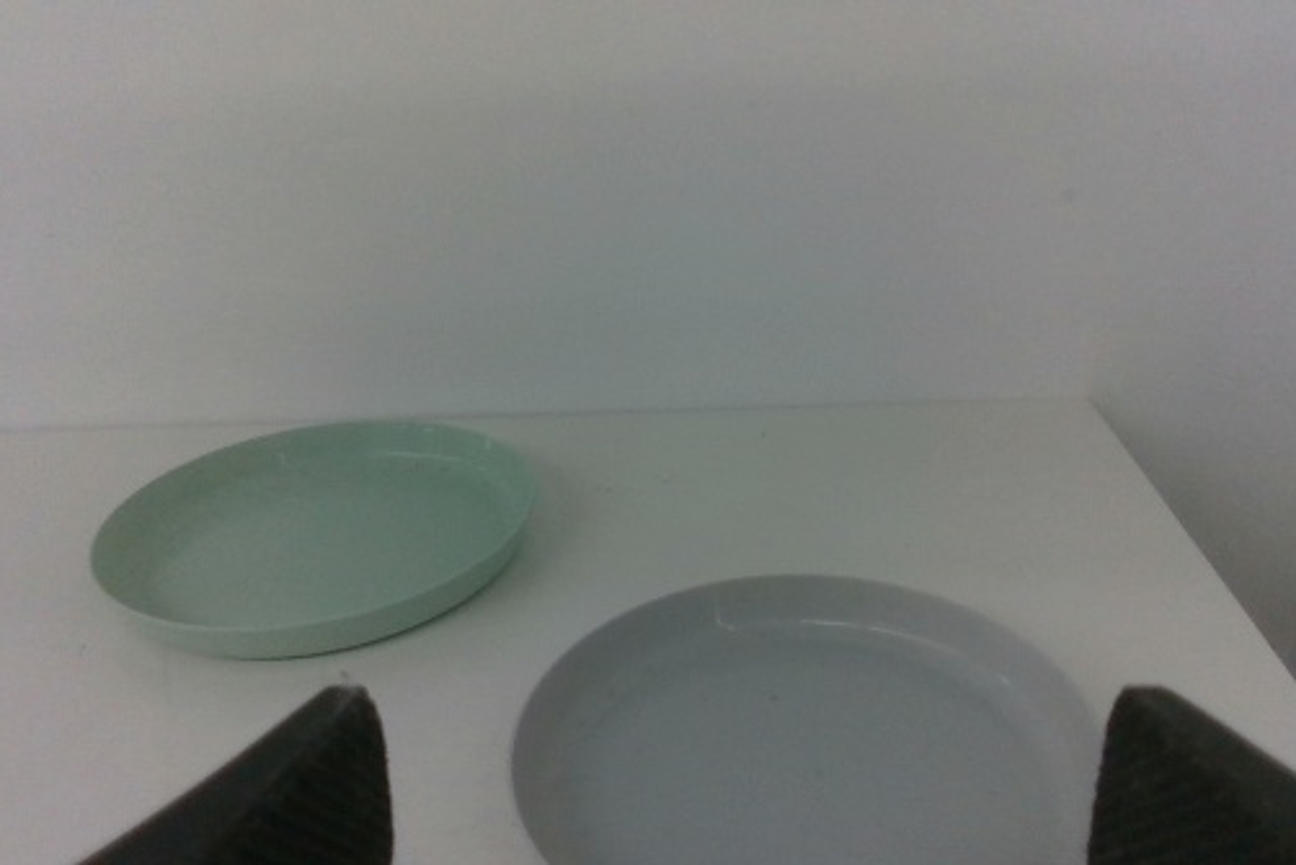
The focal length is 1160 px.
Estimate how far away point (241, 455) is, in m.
0.583
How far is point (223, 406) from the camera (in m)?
0.649
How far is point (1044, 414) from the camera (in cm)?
63.9
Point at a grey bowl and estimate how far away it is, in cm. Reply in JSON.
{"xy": [806, 750], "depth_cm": 39.0}
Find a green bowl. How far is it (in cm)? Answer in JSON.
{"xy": [318, 538], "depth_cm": 53.7}
